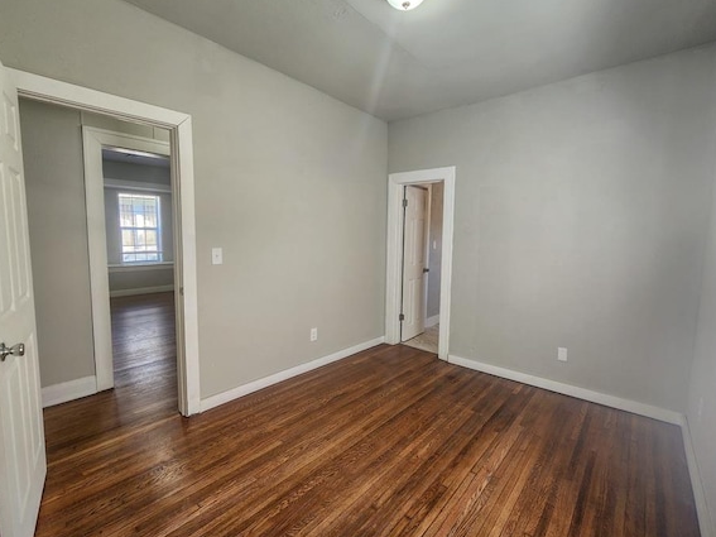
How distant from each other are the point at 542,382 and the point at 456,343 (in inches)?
33.7

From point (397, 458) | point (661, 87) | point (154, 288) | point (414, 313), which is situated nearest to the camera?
point (397, 458)

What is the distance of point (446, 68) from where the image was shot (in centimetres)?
267

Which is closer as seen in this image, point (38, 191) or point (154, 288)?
point (38, 191)

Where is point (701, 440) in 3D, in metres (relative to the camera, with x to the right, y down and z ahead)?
(1.93, 0.96, 1.92)

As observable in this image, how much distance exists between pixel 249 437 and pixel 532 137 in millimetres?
3404

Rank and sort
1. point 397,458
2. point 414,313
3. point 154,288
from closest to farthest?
point 397,458 → point 414,313 → point 154,288

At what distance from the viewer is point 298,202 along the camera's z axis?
3108 mm

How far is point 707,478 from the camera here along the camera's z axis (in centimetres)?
170

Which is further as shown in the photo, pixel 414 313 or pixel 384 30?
pixel 414 313

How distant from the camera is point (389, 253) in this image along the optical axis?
13.6ft

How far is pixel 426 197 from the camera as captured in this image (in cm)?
461

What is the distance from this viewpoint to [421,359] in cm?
375

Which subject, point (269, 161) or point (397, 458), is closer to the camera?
point (397, 458)

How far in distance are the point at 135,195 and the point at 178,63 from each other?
251 inches

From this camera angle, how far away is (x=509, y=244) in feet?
10.6

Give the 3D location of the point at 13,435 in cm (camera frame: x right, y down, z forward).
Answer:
(-137, 66, 127)

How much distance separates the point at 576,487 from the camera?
1896 millimetres

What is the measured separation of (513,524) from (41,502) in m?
2.37

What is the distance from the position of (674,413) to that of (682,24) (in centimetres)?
266

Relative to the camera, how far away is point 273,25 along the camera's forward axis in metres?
2.13

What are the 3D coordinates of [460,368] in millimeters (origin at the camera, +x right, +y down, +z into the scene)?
(1078, 1054, 3534)

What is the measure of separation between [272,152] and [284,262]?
3.21 ft
